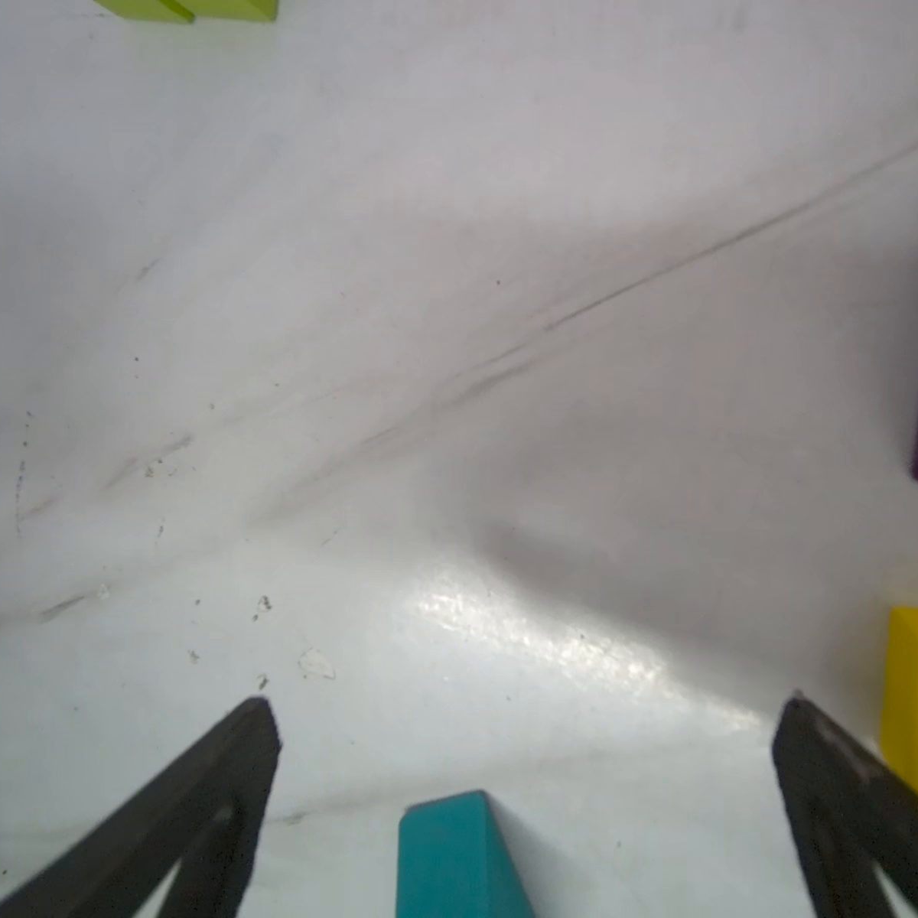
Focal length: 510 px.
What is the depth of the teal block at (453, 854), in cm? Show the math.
Physical span ≈ 3.1 cm
Edge pixels: (398, 854), (509, 854)
Apparent span = 509 - 398 = 111 px
Distance = focal length · physical span / apparent span = 510 · 3.1 / 111 = 14.2 cm
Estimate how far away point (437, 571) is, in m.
0.139
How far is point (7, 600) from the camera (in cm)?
20.6
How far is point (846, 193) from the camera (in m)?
0.100
